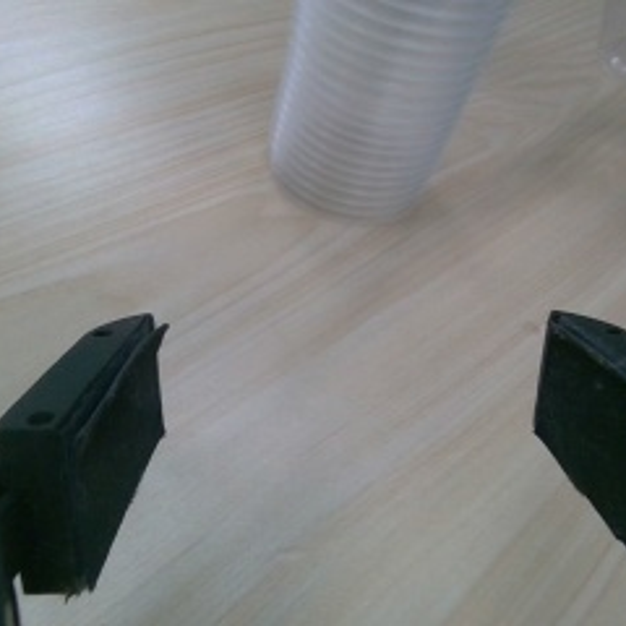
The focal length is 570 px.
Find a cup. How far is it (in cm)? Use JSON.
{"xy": [384, 56], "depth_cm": 17.4}
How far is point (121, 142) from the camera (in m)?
0.236
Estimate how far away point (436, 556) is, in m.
0.161
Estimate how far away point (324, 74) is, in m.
0.188
